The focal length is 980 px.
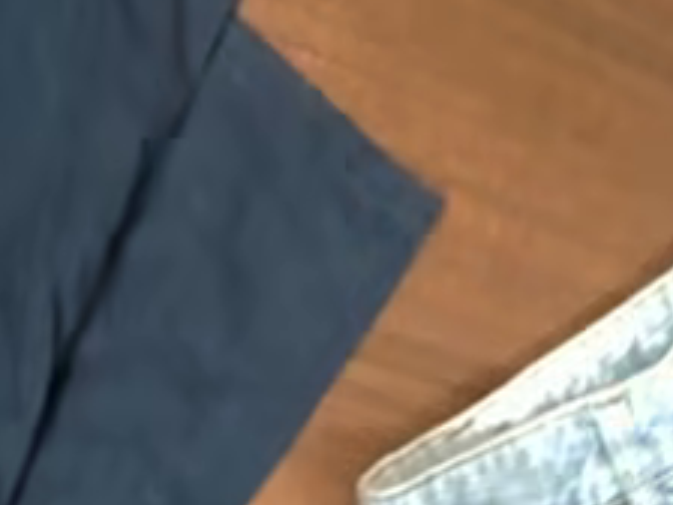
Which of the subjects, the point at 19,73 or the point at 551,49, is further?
the point at 551,49

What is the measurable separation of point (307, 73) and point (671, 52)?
14.6 cm

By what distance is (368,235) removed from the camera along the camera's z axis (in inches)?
12.85

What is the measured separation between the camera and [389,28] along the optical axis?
345 mm

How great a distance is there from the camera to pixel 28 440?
0.918ft

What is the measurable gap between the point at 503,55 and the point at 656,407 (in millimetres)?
141

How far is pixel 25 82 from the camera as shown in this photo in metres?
0.295

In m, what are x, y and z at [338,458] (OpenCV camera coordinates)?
(0.001, 0.069, 0.322)

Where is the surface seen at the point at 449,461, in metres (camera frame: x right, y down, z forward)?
(0.039, 0.072, 0.332)

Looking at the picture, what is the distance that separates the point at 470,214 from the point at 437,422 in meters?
0.074

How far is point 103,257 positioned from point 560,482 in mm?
176

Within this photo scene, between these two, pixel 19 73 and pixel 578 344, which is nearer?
pixel 19 73

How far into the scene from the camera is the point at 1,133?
29.1 centimetres

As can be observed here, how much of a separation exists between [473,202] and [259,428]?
110mm

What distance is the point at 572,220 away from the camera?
0.357 metres

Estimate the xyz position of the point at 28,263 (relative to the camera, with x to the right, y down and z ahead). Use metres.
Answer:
(-0.090, 0.003, 0.286)

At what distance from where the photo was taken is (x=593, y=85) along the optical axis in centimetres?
36.6

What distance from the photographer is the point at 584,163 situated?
36.1 cm

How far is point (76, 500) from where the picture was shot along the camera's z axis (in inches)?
11.35

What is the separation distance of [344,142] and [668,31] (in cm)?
14.3
